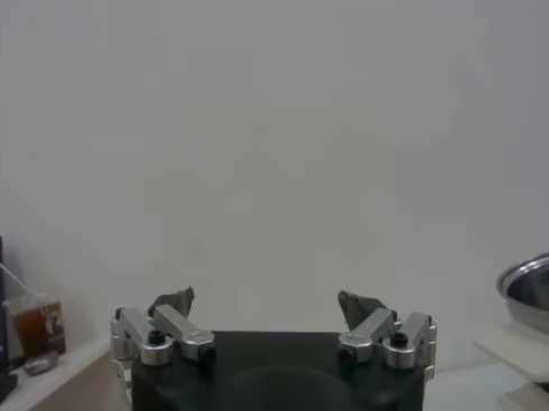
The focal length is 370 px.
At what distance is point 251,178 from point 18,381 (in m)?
0.48

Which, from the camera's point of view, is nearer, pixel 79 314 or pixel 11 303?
pixel 11 303

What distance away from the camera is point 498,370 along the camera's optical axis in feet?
2.08

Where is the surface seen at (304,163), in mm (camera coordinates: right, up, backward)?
(53, 76, -670)

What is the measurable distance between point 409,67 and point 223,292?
52.4 cm

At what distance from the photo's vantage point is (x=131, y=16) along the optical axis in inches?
26.67

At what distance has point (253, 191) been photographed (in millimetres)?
675

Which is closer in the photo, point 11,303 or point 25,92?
point 11,303

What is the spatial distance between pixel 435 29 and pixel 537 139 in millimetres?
257

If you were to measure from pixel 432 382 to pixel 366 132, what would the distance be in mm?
450

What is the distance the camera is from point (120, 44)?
0.68 m

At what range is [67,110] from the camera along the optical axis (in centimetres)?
68.8

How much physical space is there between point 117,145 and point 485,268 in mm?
704

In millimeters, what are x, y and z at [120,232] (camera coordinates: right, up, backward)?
(-297, -52, -689)

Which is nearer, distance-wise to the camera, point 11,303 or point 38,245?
point 11,303

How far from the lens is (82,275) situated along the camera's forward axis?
69.4cm

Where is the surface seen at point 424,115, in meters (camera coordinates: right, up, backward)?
(0.262, 0.158, -0.660)

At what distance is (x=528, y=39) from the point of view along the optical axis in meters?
0.65

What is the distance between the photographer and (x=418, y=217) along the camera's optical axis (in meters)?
0.66

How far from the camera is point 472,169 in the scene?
657 mm

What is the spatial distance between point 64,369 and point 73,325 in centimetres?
15.5
